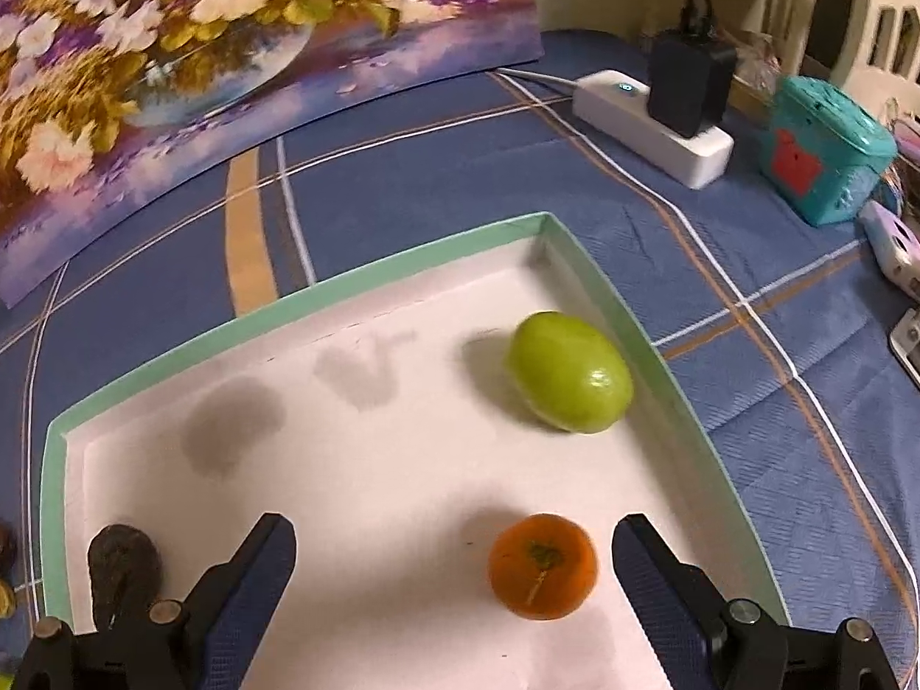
Does a 7 centimetres opening suffice to grasp the green fruit at pixel (573, 378) across its width? Yes or no?
yes
Checking: how far is the orange at pixel (540, 561) from the green fruit at pixel (573, 378)? Write numbers in words.
six centimetres
